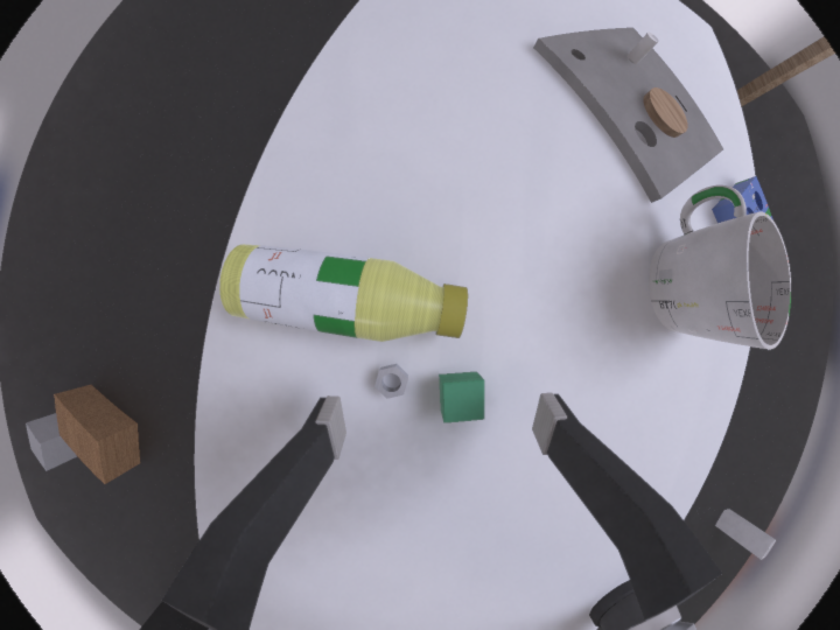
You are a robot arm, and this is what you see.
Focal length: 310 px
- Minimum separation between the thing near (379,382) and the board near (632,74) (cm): 25 centimeters
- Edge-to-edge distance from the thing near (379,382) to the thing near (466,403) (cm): 2 centimeters
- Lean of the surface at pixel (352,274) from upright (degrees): 61°
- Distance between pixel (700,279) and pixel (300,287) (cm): 25 centimeters
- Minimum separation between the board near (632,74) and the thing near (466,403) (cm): 21 centimeters
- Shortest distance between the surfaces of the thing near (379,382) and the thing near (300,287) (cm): 2 centimeters
